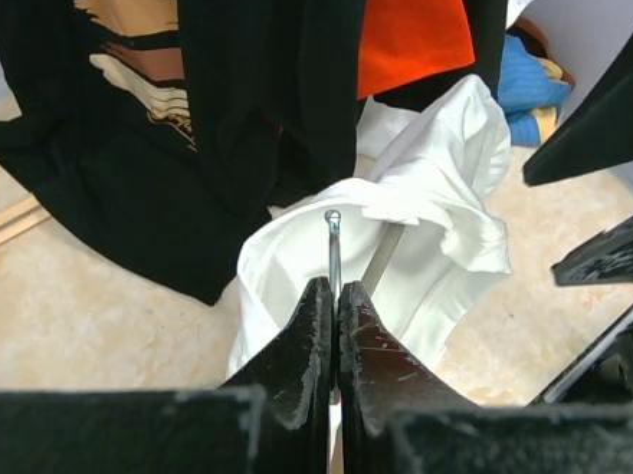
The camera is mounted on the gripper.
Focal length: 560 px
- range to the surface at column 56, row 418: 3.4 centimeters.
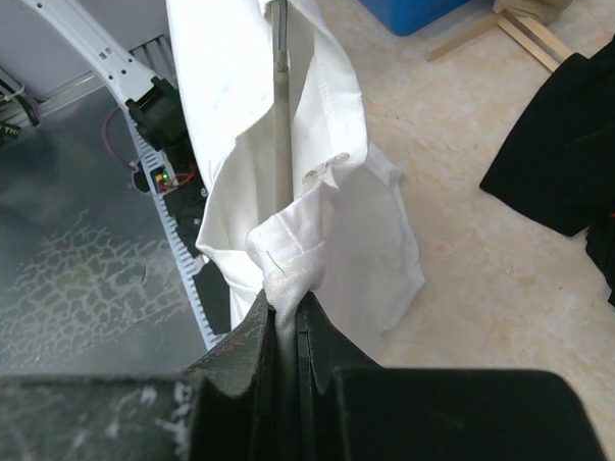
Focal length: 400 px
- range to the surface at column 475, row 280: 52.0 centimeters.
